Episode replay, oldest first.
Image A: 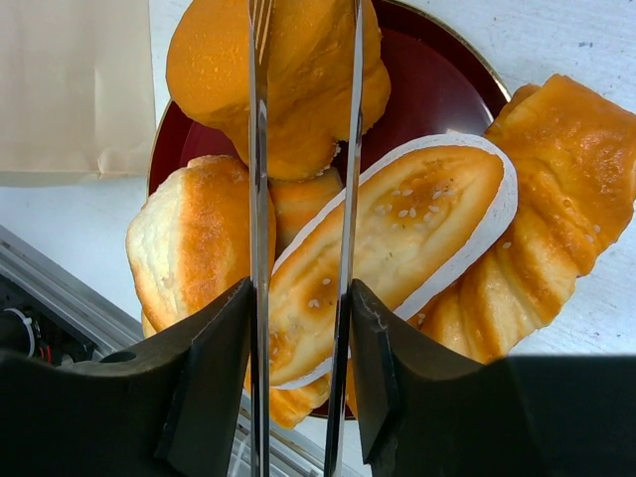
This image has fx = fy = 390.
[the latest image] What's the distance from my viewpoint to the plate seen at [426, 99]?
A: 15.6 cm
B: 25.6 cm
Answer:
B
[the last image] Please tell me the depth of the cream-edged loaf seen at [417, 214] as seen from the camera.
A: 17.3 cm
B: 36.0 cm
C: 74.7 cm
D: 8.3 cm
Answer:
A
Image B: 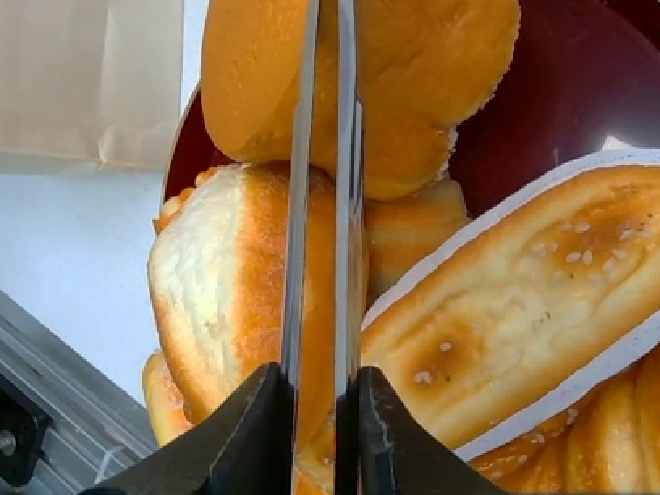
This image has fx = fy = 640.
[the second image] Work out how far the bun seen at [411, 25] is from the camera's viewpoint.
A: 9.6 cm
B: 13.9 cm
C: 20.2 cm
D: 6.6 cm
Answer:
C
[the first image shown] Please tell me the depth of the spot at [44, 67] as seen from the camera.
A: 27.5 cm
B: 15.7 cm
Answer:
A
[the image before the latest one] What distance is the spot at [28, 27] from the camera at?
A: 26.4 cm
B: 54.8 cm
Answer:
A
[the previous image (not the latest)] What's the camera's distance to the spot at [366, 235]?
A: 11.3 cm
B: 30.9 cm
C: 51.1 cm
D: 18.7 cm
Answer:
D
